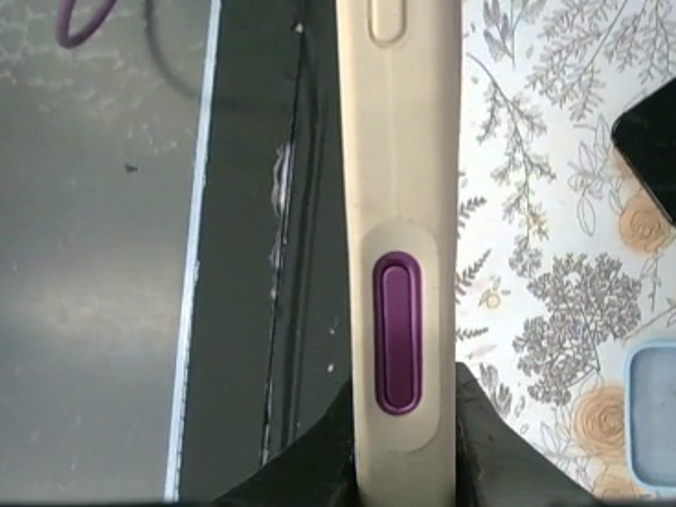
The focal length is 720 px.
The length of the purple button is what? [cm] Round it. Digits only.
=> 2
